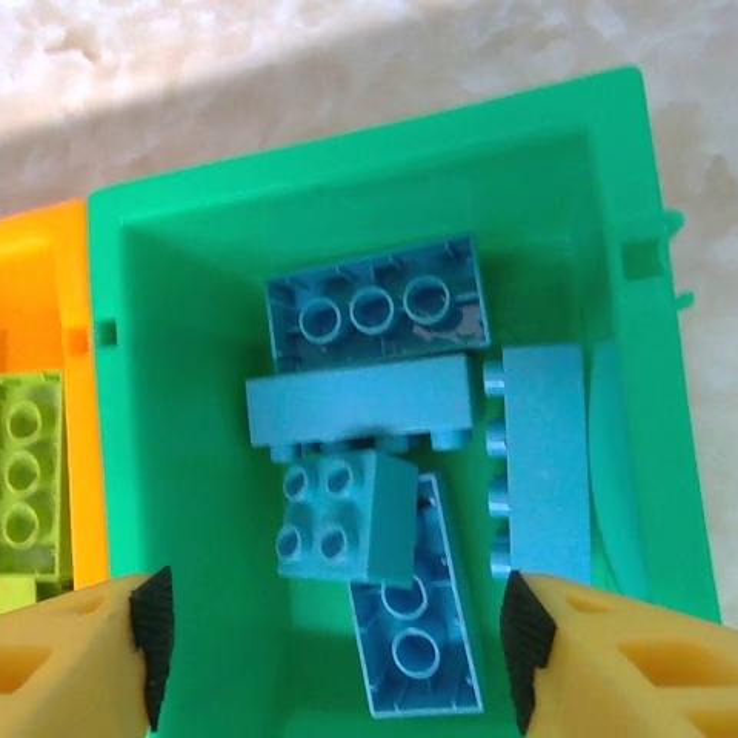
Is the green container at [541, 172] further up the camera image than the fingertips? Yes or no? Yes.
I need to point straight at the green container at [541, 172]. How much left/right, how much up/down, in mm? right by 44; up by 56
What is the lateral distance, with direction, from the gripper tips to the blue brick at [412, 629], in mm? right by 22
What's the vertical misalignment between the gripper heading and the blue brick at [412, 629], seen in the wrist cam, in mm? down by 64
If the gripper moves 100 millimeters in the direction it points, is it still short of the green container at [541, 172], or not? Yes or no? No.
